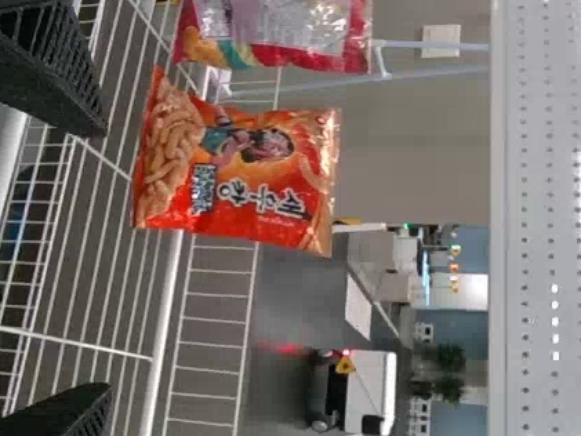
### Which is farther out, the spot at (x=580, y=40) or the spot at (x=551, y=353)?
The spot at (x=580, y=40)

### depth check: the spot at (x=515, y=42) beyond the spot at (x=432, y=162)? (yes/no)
No

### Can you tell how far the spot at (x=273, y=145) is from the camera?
22.4 inches

